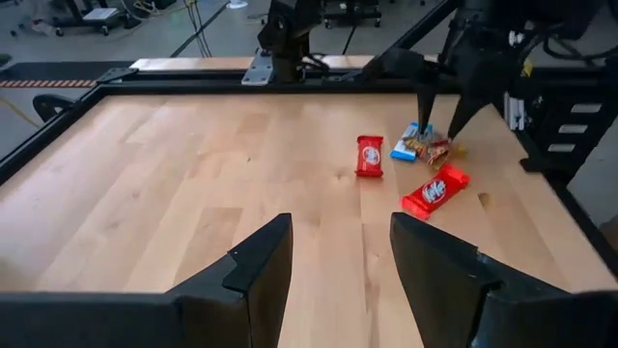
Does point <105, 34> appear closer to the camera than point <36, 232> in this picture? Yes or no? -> no
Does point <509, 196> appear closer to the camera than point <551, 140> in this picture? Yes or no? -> yes
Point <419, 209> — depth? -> 356 mm
